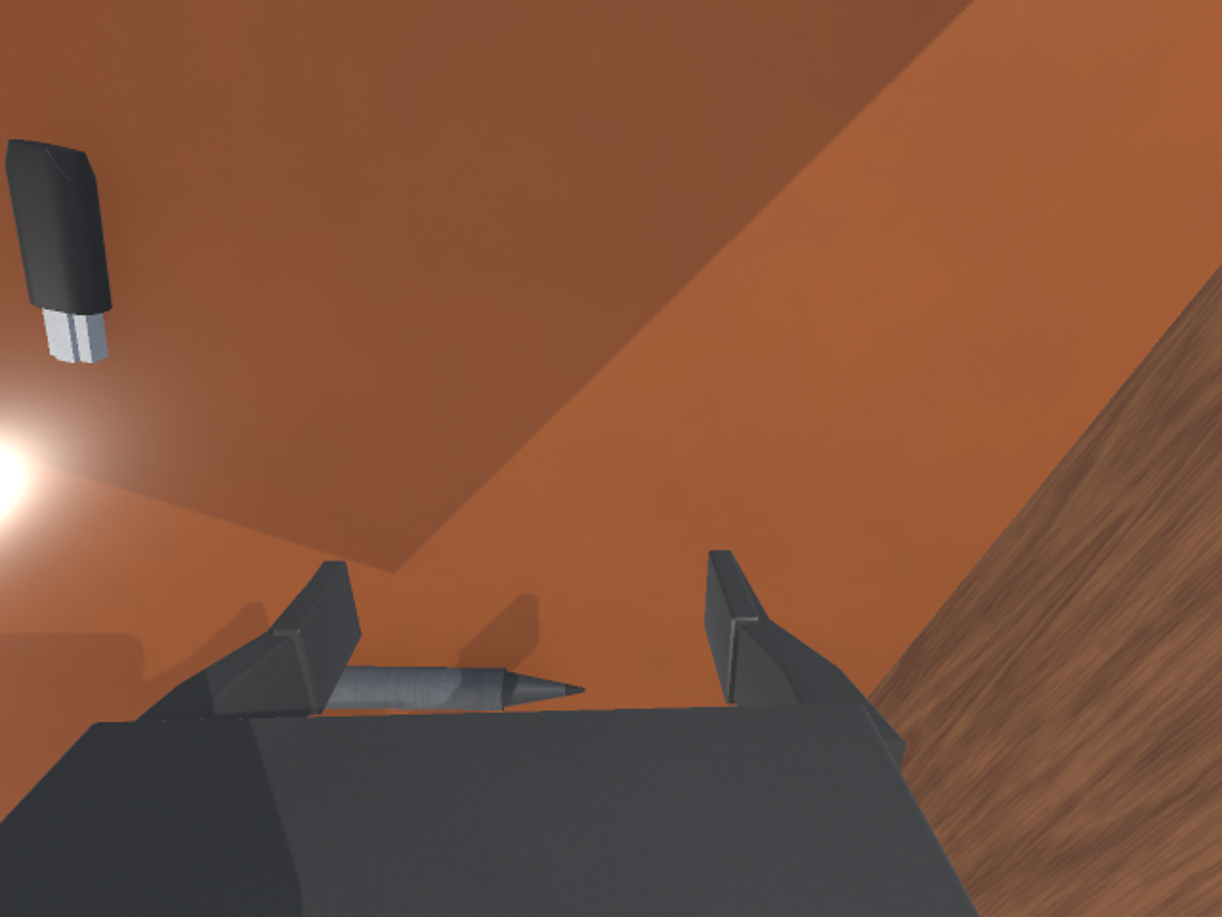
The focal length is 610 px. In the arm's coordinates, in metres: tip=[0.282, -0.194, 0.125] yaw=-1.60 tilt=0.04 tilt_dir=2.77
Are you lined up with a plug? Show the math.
Plug: at (62, 245)
Where the gripper would land: (547, 475)
Gap right in the picture ~ -0.122 m
Gap up in the picture ~ 0.077 m
Picture right, in the arm's axes = (cos(yaw), sin(yaw)) = (cos(-1.60), sin(-1.60)) = (-0.029, -1.000)
Picture up, in the arm's axes = (-sin(yaw), cos(yaw)) = (1.000, -0.029)
Move = gap right * picture right + gap up * picture up = -0.122 * (-0.029, -1.000) + 0.077 * (1.000, -0.029) = (0.081, 0.120) m
Goal = tip + move = (0.282, -0.194) + (0.081, 0.120) = (0.363, -0.074) m
Distance to move = sqrt(0.081**2 + 0.120**2) = 0.145 m
Lined up (within 0.02 m)? 0.145 >= 0.02, so no
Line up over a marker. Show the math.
Marker: at (442, 688)
Where the gripper would land: (547, 475)
Gap right in the picture ~ -0.043 m
Gap up in the picture ~ -0.082 m
Picture right, in the arm's axes = (cos(yaw), sin(yaw)) = (cos(-1.60), sin(-1.60)) = (-0.029, -1.000)
Picture up, in the arm's axes = (-sin(yaw), cos(yaw)) = (1.000, -0.029)
Move = gap right * picture right + gap up * picture up = -0.043 * (-0.029, -1.000) + (-0.082) * (1.000, -0.029) = (-0.081, 0.045) m
Goal = tip + move = (0.282, -0.194) + (-0.081, 0.045) = (0.201, -0.149) m
Distance to move = sqrt((-0.081)**2 + 0.045**2) = 0.093 m
Already lined up (within 0.02 m)? 0.093 >= 0.02, so no
